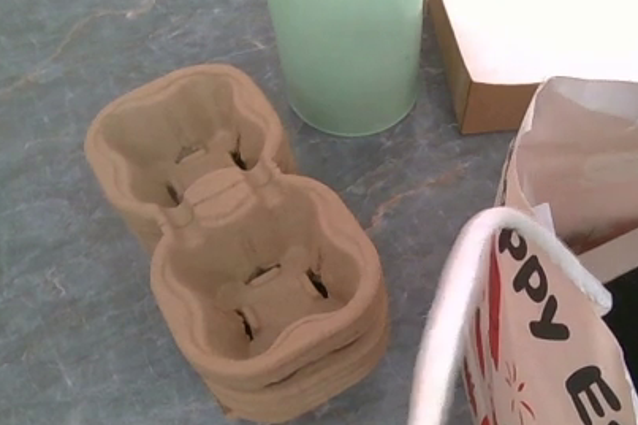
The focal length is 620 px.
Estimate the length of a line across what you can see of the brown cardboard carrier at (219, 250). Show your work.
Real size ≈ 10.3 cm
Opposite edges: (151, 285), (334, 193)
Apparent size = √((334 - 151)² + (285 - 193)²) = 205 px
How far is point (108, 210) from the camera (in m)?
0.447
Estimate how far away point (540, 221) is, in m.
0.156
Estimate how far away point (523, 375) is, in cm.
18.1
